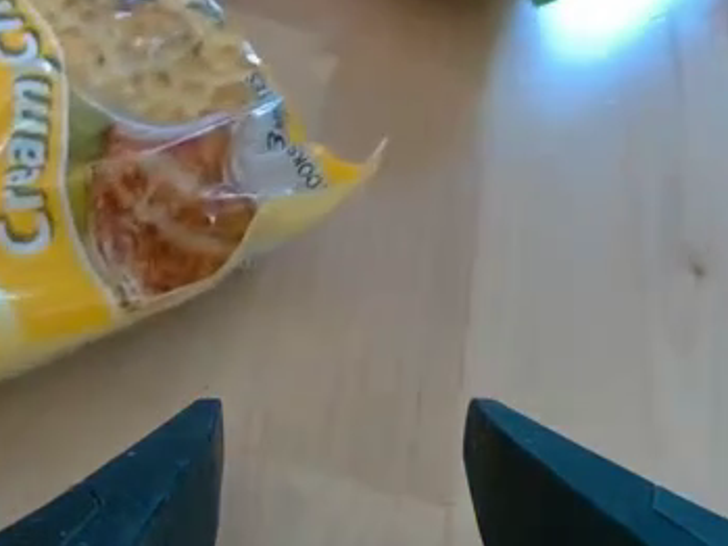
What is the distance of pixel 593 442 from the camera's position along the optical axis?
0.528 ft

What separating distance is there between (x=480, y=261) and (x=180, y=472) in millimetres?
120

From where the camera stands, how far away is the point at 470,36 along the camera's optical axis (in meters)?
0.236

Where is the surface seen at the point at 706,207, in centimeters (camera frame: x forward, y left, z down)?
(22.2, -10.3, -2.0)

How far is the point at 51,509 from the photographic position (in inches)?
2.52

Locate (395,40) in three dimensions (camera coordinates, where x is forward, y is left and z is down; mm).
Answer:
(222, -9, -74)

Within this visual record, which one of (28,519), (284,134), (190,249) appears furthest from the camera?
(284,134)

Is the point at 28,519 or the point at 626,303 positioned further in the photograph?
the point at 626,303

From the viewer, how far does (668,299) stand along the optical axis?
195mm

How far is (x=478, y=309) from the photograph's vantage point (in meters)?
0.173

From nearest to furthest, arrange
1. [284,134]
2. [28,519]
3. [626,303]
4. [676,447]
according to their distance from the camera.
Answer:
[28,519], [284,134], [676,447], [626,303]

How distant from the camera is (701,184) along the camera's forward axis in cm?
22.8

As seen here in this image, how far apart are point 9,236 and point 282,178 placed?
5.5 cm

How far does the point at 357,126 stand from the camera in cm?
19.5

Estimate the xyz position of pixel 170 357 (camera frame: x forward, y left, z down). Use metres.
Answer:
(0.140, 0.042, 0.018)

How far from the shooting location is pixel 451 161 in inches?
7.84

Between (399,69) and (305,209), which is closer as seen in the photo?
(305,209)

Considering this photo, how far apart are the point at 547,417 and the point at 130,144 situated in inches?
4.33

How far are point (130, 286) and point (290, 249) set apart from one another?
0.180 feet

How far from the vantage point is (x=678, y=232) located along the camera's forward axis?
212 mm

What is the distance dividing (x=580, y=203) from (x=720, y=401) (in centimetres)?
6.5

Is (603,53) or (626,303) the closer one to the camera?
(626,303)

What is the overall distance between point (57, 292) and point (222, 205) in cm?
3.5
